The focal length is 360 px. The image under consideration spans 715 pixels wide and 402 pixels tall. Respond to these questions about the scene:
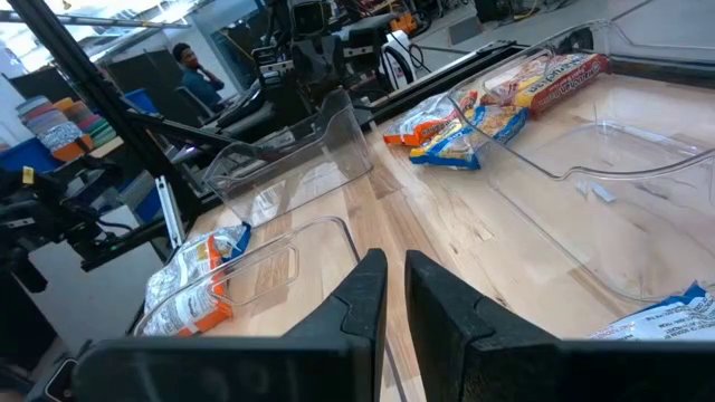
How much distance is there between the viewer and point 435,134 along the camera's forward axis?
530 mm

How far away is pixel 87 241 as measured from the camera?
0.845 meters

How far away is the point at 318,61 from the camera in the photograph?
51.3 cm

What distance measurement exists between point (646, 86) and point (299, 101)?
929 millimetres

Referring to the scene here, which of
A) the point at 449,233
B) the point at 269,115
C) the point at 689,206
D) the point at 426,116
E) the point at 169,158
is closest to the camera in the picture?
the point at 689,206

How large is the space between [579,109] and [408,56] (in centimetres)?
116.3

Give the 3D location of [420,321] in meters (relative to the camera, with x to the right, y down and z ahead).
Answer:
(0.013, 0.028, 0.086)

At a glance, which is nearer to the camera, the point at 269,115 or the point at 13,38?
the point at 269,115

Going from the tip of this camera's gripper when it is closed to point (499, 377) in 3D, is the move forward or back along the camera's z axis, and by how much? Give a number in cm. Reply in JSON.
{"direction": "back", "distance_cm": 6.0}

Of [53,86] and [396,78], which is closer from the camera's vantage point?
[396,78]

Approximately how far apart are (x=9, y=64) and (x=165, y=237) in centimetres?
341.0

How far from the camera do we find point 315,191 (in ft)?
2.045

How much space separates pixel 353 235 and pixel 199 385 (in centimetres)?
42.2

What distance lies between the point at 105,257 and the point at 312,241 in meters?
0.666

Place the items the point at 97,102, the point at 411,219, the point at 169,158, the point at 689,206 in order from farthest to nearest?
1. the point at 169,158
2. the point at 97,102
3. the point at 411,219
4. the point at 689,206

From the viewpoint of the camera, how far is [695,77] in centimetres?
38.7

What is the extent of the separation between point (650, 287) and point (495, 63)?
64.6cm

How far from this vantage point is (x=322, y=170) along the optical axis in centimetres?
67.2

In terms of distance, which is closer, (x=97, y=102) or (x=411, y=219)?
(x=411, y=219)

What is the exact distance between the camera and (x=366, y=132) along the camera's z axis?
764 millimetres

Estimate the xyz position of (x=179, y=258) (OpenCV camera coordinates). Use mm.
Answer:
(-269, 78, 521)

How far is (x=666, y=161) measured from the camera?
31.9cm

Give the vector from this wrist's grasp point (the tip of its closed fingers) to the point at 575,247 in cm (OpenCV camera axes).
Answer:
(15.6, 1.5, 17.2)

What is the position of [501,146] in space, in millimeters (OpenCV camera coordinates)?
(166, -71, 437)

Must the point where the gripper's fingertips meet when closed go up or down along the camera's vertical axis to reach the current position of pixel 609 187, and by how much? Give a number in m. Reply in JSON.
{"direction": "up", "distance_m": 0.035}

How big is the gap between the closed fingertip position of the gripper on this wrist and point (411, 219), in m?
0.319

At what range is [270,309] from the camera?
40.5cm
